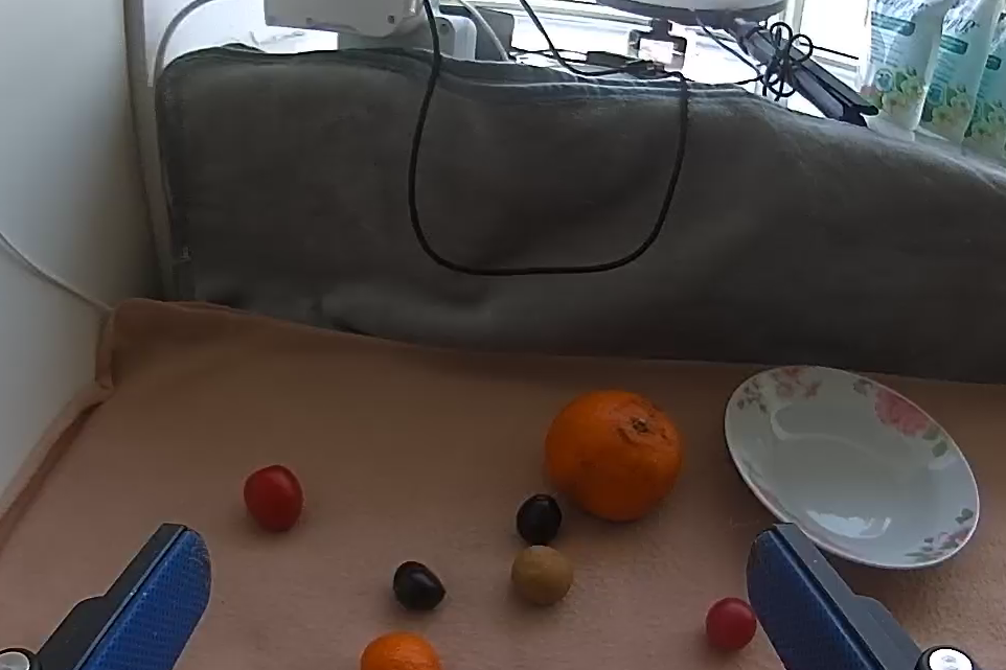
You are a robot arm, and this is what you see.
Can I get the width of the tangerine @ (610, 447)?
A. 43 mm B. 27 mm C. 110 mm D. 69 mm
D.
